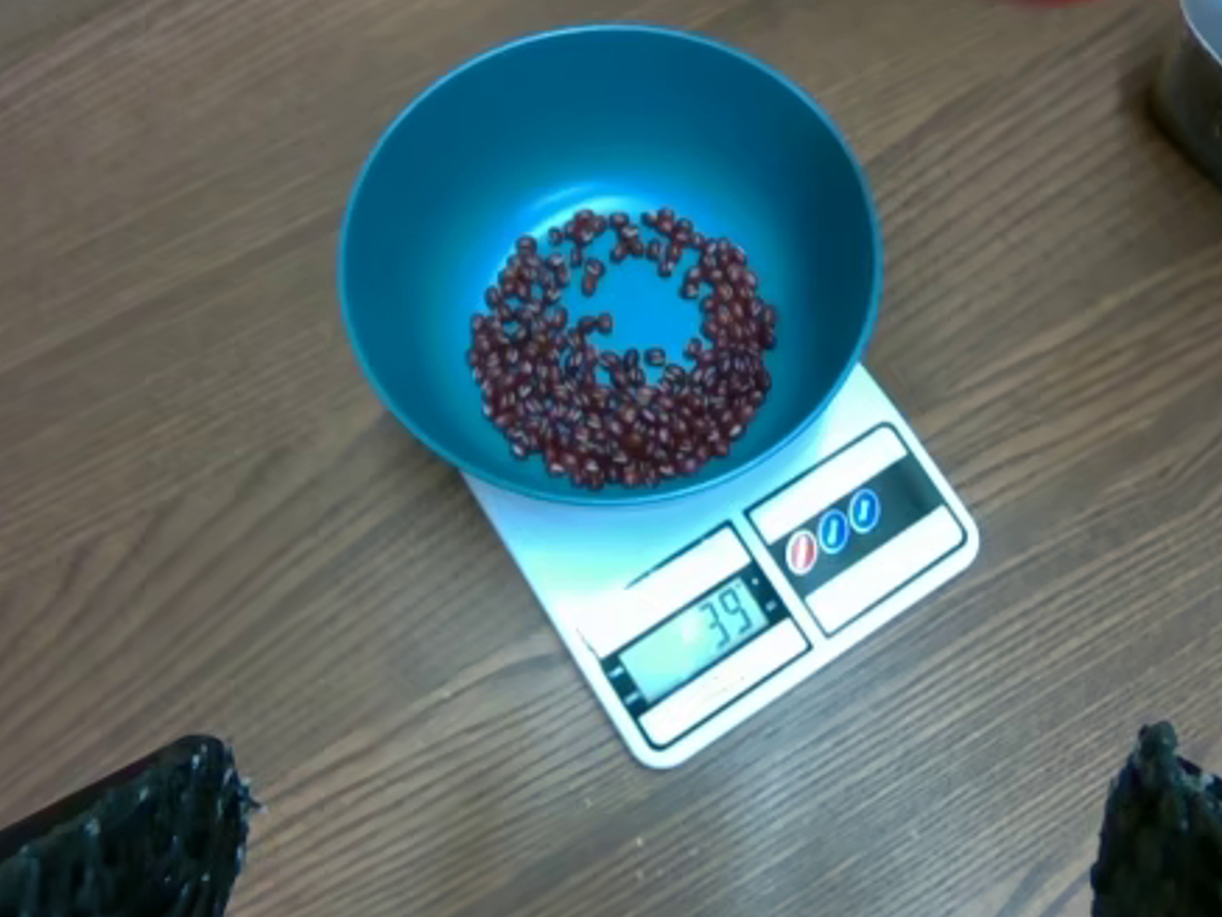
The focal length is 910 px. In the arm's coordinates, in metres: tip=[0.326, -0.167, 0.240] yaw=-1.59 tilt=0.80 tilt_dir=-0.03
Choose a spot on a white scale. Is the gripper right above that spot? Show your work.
White scale: pixel (711, 591)
Spot straight below the gripper: (671, 795)
Offset right in the picture ≈ 0.014 m
Offset up in the picture ≈ 0.069 m
Picture right, in the arm's axes = (cos(yaw), sin(yaw)) = (cos(-1.59), sin(-1.59)) = (-0.019, -1.000)
Picture up, in the arm's axes = (-sin(yaw), cos(yaw)) = (1.000, -0.019)
Move = offset right × picture right + offset up × picture up = 0.014 × (-0.019, -1.000) + 0.069 × (1.000, -0.019) = (0.069, -0.015) m
Goal = tip + move = (0.326, -0.167) + (0.069, -0.015) = (0.395, -0.182) m
Length of the move = √(0.069² + (-0.015)²) = 0.071 m
Lined up (within 0.02 m)? 0.071 ≥ 0.02, so no
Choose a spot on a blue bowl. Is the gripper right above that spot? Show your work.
Blue bowl: pixel (611, 118)
Spot straight below the gripper: (671, 795)
Offset right in the picture ≈ -0.026 m
Offset up in the picture ≈ 0.232 m
Picture right, in the arm's axes = (cos(yaw), sin(yaw)) = (cos(-1.59), sin(-1.59)) = (-0.019, -1.000)
Picture up, in the arm's axes = (-sin(yaw), cos(yaw)) = (1.000, -0.019)
Move = offset right × picture right + offset up × picture up = -0.026 × (-0.019, -1.000) + 0.232 × (1.000, -0.019) = (0.232, 0.022) m
Goal = tip + move = (0.326, -0.167) + (0.232, 0.022) = (0.558, -0.145) m
Length of the move = √(0.232² + 0.022²) = 0.233 m
Lined up (within 0.02 m)? 0.233 ≥ 0.02, so no
